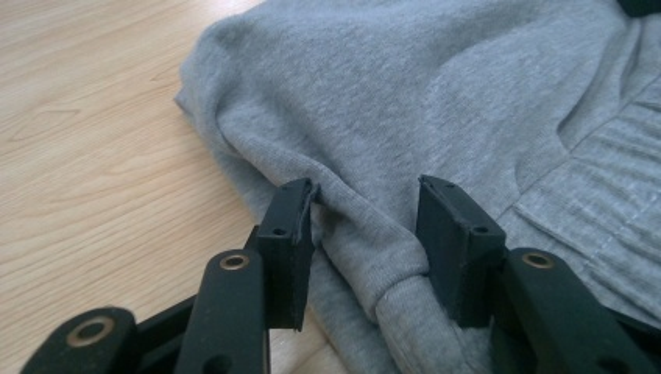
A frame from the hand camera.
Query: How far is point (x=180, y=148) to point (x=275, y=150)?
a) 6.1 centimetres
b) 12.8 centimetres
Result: a) 6.1 centimetres
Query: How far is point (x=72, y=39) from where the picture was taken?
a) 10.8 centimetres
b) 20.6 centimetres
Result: b) 20.6 centimetres
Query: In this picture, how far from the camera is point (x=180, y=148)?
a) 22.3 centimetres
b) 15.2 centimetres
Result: b) 15.2 centimetres
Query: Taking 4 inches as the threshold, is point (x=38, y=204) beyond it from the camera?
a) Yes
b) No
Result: a) Yes
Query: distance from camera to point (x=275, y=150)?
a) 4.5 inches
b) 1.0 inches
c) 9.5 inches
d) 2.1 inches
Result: a) 4.5 inches
